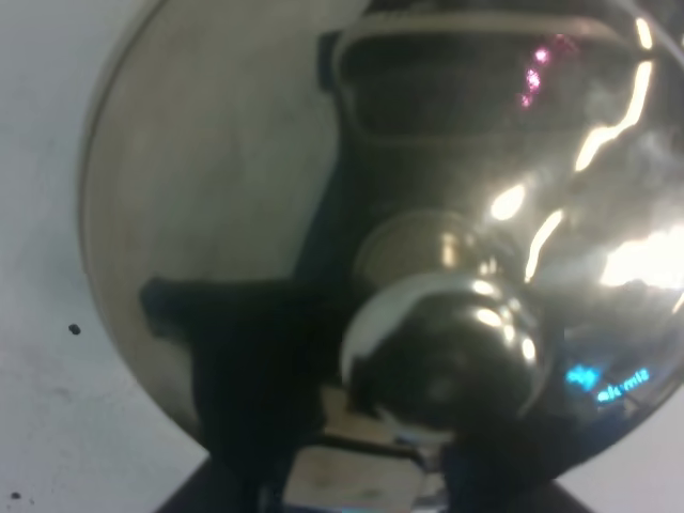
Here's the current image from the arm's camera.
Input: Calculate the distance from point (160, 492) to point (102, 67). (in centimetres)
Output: 12.4
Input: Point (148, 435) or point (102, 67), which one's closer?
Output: point (102, 67)
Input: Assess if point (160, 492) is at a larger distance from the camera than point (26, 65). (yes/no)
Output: yes
